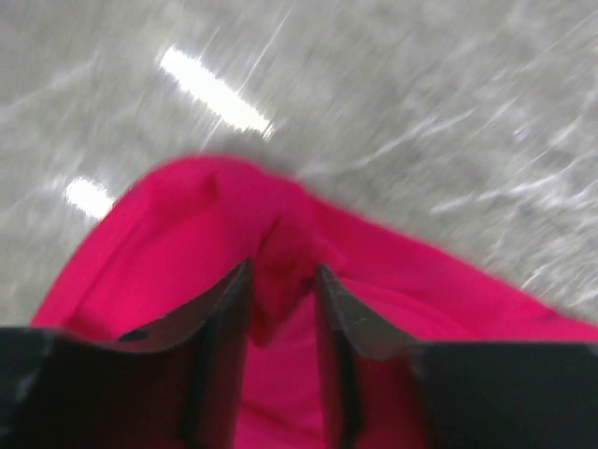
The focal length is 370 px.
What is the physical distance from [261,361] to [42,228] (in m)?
0.128

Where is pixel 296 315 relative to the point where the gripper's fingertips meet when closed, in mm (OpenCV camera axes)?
(5, 30, 47)

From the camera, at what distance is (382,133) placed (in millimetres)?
192

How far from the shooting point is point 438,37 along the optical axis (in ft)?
0.614

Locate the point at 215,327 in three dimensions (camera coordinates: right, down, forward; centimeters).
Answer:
(-1.9, 2.3, 8.3)

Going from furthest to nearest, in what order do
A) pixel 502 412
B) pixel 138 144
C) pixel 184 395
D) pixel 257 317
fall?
pixel 257 317 → pixel 138 144 → pixel 184 395 → pixel 502 412

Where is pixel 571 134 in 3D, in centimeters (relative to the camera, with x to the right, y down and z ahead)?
(16.0, -5.4, 21.1)

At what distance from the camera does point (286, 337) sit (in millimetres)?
198

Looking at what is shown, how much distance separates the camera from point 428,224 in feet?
0.678

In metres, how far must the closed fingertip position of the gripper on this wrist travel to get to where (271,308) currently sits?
0.051

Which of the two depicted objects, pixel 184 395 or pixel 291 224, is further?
pixel 291 224

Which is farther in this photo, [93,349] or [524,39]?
[524,39]

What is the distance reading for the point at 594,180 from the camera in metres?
0.220

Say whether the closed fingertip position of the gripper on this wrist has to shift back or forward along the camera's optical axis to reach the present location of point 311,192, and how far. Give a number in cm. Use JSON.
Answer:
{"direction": "forward", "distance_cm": 4.2}

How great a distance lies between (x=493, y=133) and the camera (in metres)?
0.203

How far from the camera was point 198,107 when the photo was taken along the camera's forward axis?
0.174 m

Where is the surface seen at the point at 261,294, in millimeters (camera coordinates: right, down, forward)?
(-19, 35, 191)

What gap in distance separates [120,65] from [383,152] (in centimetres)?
13.4

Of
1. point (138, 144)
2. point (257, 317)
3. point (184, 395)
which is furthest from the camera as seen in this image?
point (257, 317)

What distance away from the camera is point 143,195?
0.570 feet

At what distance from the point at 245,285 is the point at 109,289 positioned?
0.096 m

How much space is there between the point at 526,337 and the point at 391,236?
109 millimetres

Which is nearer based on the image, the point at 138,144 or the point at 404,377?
the point at 404,377

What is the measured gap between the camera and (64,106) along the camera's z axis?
0.165 metres

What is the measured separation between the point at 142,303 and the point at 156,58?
0.389 ft

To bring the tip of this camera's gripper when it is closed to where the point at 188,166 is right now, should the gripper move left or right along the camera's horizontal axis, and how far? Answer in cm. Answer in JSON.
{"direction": "left", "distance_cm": 4.7}

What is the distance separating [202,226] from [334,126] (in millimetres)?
84
